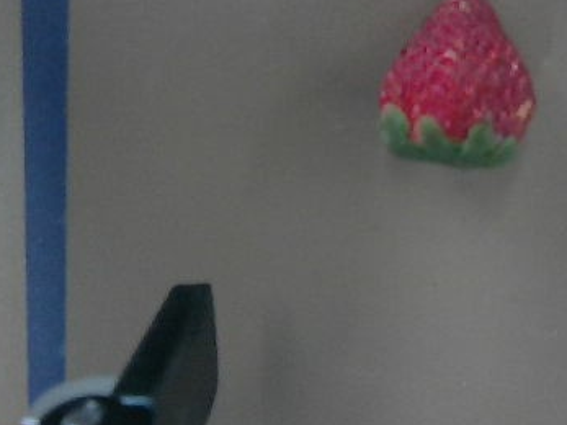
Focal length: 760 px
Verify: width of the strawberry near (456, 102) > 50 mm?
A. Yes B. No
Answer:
B. No
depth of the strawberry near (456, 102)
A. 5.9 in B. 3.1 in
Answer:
A. 5.9 in
